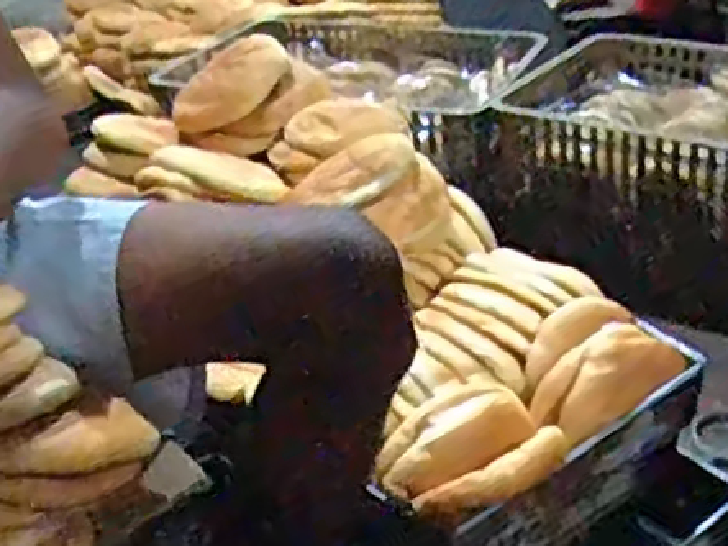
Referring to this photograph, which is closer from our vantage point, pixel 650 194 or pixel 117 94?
pixel 650 194

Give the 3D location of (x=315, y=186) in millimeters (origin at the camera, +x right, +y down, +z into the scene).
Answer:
(-54, -97, 1127)

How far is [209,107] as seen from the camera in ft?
4.209

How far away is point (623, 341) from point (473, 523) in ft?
0.861

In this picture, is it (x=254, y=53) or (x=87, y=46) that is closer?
(x=254, y=53)

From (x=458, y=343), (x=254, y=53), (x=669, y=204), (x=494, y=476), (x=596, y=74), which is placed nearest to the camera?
(x=494, y=476)

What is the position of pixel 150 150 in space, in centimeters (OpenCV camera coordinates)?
(-25.9, -14.9, 123.2)

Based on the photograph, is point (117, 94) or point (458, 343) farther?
point (117, 94)

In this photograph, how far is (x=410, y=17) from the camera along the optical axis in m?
2.241

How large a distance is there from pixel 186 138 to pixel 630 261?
0.687m

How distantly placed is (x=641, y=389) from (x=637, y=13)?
121.2cm

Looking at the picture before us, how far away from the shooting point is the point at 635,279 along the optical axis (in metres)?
1.522

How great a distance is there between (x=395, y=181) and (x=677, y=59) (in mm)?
808

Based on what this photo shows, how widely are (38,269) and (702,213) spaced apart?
973 millimetres

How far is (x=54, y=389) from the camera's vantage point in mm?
647

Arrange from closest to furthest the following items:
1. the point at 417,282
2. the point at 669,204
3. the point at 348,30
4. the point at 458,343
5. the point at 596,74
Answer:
the point at 458,343 < the point at 417,282 < the point at 669,204 < the point at 596,74 < the point at 348,30

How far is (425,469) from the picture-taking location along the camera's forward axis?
2.837 ft

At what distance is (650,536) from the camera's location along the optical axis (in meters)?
0.973

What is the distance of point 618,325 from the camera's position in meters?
1.008

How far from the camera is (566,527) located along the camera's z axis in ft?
2.984

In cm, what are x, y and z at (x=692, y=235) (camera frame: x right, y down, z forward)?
(46.9, -5.4, 142.6)

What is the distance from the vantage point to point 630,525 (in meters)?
0.965

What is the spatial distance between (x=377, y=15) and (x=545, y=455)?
1.592 metres
